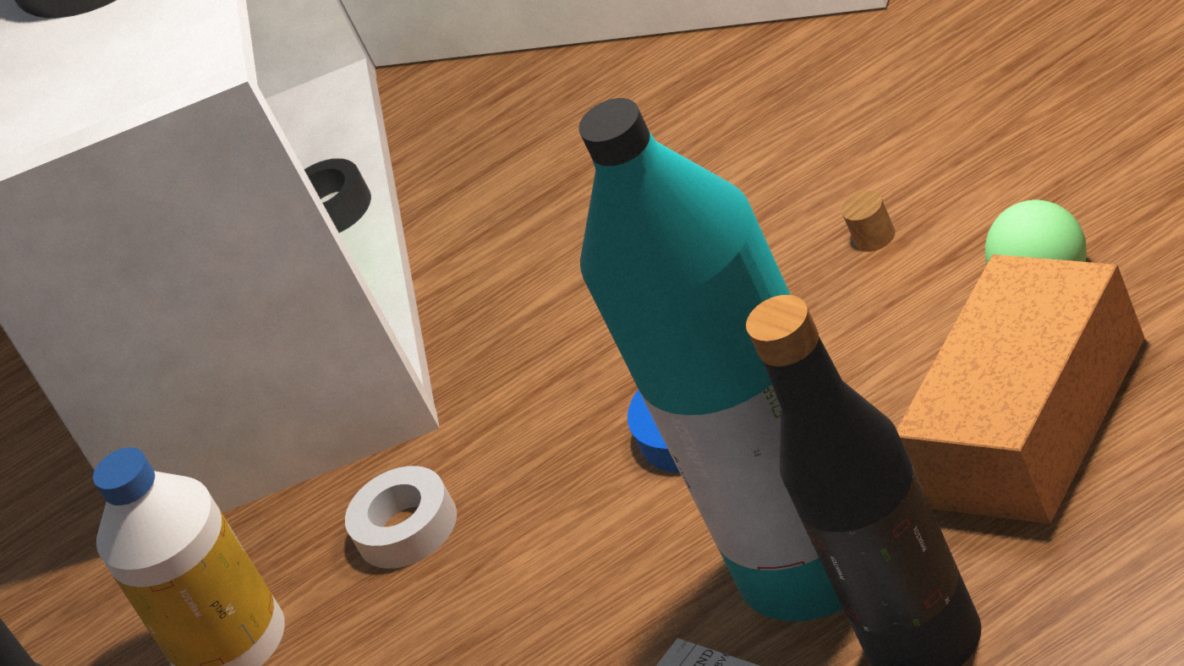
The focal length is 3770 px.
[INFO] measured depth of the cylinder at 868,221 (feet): 6.9
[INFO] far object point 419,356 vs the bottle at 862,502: point 419,356
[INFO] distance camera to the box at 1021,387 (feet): 6.3
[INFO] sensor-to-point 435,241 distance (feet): 7.5
